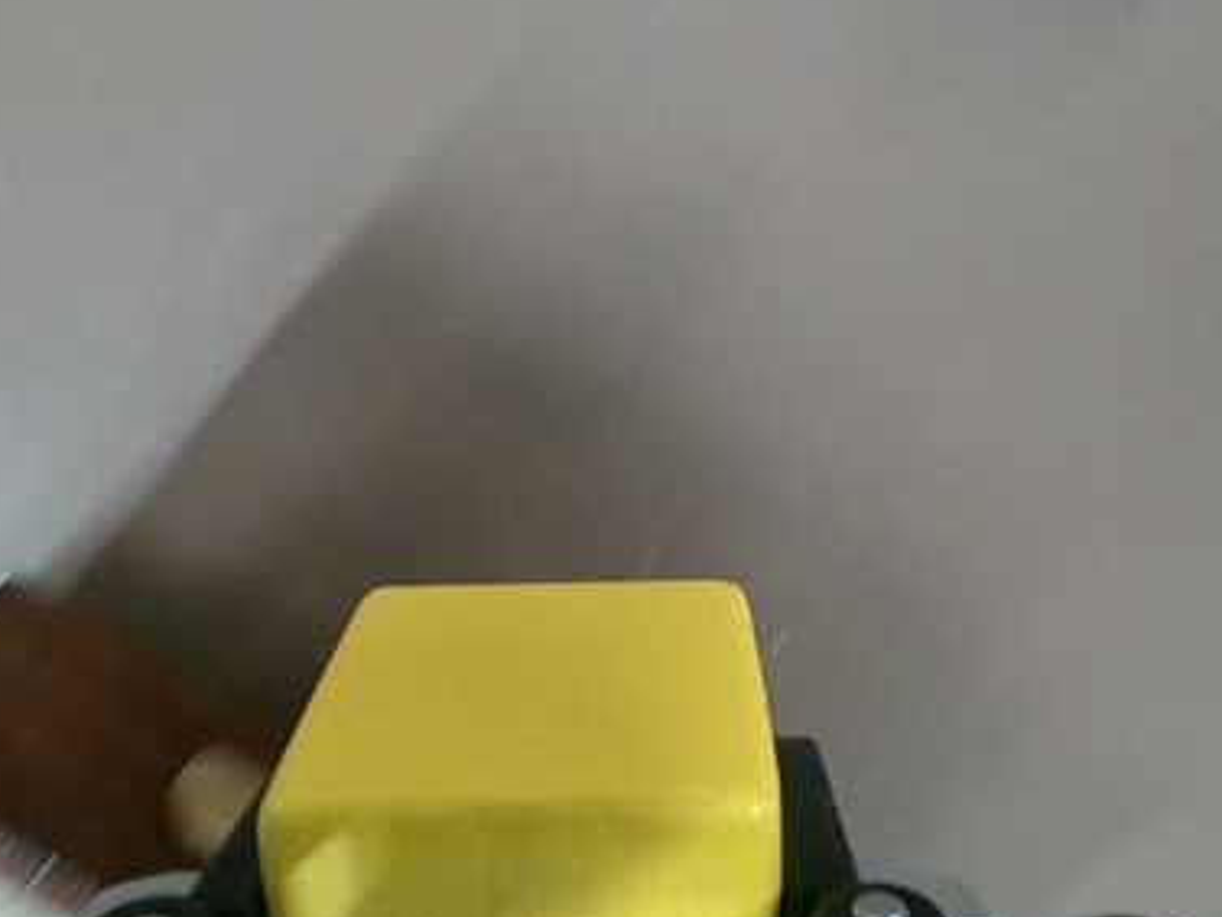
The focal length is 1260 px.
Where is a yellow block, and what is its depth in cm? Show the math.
Position in the image: (518, 824)
Edges: (261, 850), (778, 850)
Size in pixels = 778 − 261 = 517 px
Real size ≈ 4.7 cm
Depth = focal length × real size ÷ size in pixels = 1260 × 4.7 ÷ 517 = 11.5 cm
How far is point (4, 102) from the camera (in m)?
0.38
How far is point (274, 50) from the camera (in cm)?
37.7
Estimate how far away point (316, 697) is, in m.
0.13
